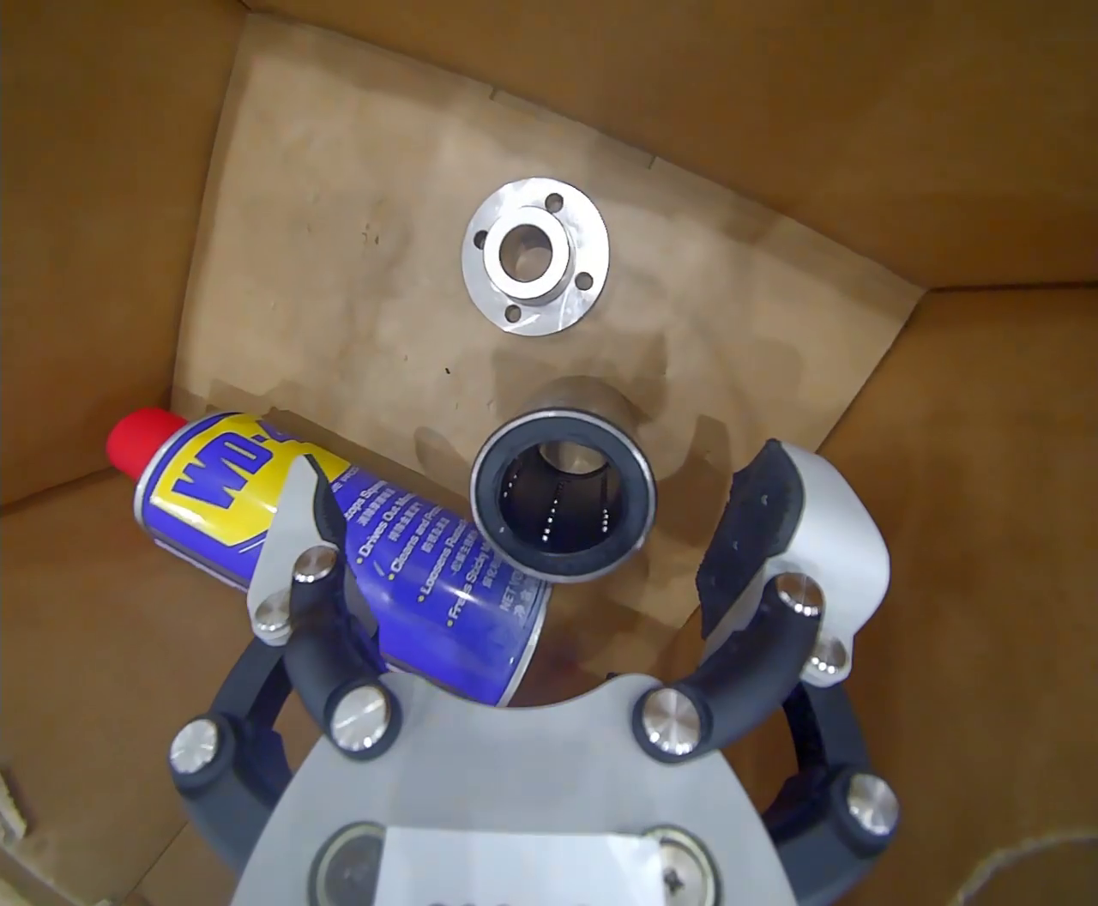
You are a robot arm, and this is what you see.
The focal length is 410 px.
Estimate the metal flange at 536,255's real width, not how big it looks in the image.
Approximately 2.1 inches
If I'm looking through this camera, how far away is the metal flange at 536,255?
Approximately 6.0 inches
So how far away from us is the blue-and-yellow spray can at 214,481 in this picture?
Approximately 5.6 inches
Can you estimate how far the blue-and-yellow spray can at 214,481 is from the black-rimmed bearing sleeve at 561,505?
Approximately 4.8 inches
